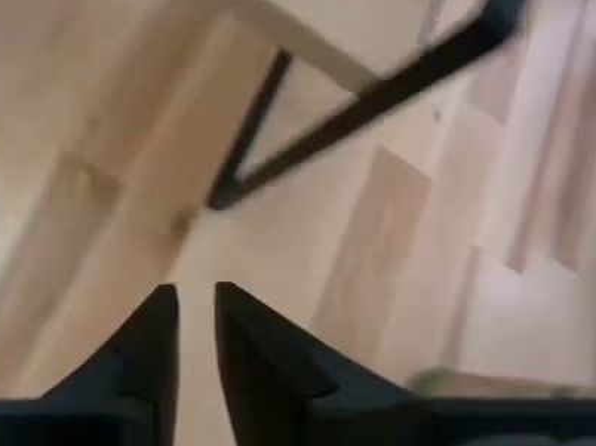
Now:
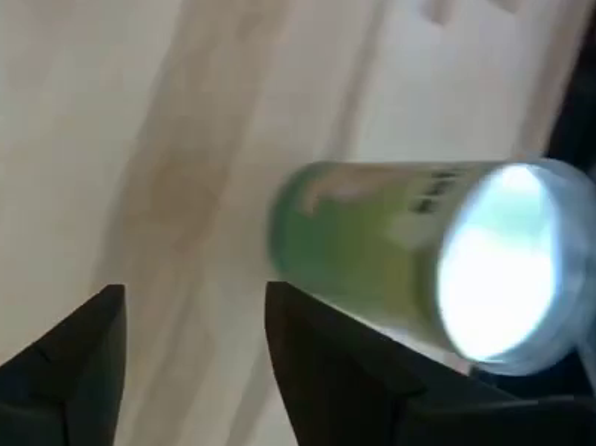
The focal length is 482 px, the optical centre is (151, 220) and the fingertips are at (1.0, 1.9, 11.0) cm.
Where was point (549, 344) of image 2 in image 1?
out of view
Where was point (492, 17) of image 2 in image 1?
[559, 271]
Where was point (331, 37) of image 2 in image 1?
[440, 275]
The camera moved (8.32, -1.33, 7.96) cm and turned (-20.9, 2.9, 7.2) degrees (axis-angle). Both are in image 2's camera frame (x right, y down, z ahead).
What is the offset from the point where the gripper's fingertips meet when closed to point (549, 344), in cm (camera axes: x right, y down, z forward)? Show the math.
Match in image 1: out of view, so can't triangulate
Depth by eye ≈ 16.1 cm
Right of the camera ≈ 13.5 cm
Down from the camera ≈ 4.2 cm
Offset = (right, down, depth) - fingertips = (13.5, 4.2, 16.1) - (1.0, 1.9, 11.0) = (12.5, 2.3, 5.1) cm
Between the fingers? no
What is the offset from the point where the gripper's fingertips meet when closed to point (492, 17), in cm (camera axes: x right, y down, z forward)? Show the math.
Match in image 1: (559, 271)
Lens distortion: small
Without the rotation = (559, 271) rotated by (20.9, -2.9, -7.2) degrees = (529, 43)
Shift in x = 529 - 492 = 37 px
Pixels from centre = 529 - 151 = 378 px
Depth = (focal length · move right - pixels from centre · move ahead) / shift = (482 · 8.32 - 378 · 7.96) / 37 = (4010.24 - 3008.88) / 37 = 1001.36 / 37 = 27.1 cm
Right of the camera ≈ 19.5 cm
Down from the camera ≈ -11.6 cm
Offset = (right, down, depth) - fingertips = (19.5, -11.6, 27.1) - (1.0, 1.9, 11.0) = (18.5, -13.5, 16.1) cm
Between the fingers? no
